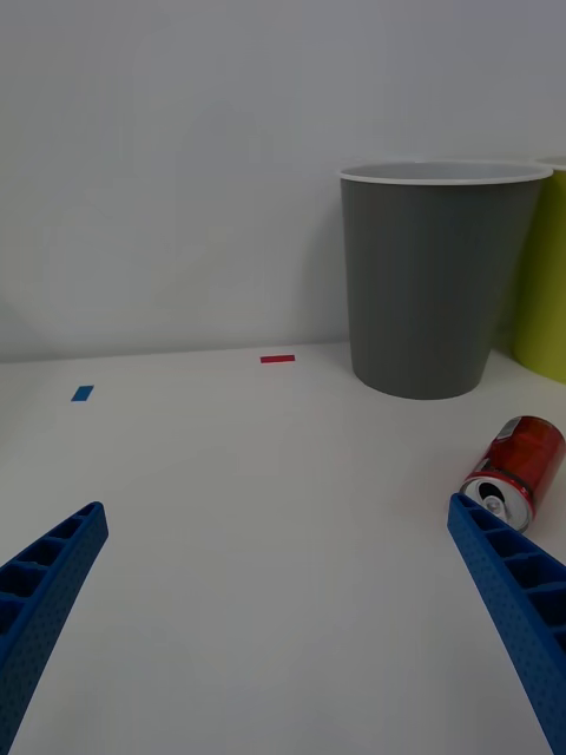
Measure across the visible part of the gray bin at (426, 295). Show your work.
Physical size ≈ 28.0 cm
Edge pixels: (446, 163), (446, 398)
Size in pixels = 398 − 163 = 235 px
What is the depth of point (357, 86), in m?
0.52
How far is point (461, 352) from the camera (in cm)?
48.5
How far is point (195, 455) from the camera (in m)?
0.45
